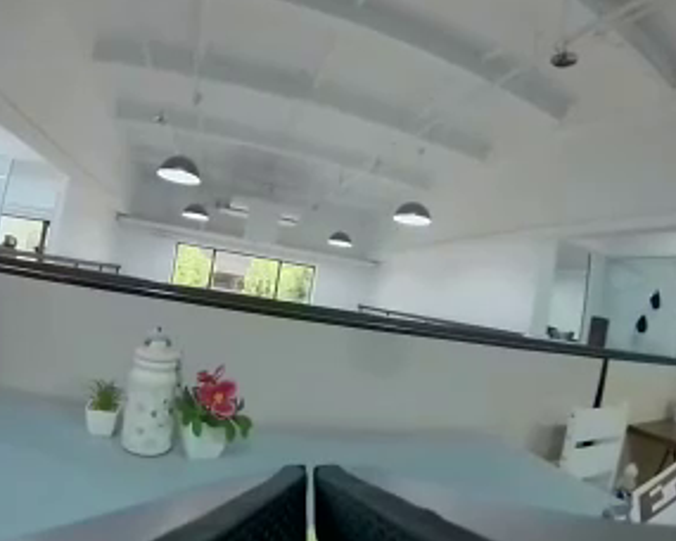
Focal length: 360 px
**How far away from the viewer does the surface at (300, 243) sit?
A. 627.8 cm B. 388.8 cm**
A

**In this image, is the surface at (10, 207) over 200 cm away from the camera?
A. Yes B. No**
A

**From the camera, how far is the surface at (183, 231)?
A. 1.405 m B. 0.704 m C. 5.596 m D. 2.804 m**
C

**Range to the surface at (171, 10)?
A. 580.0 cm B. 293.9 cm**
B

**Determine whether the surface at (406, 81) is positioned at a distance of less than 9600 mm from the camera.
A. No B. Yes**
B

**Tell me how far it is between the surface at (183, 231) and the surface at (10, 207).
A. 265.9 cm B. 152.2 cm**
A

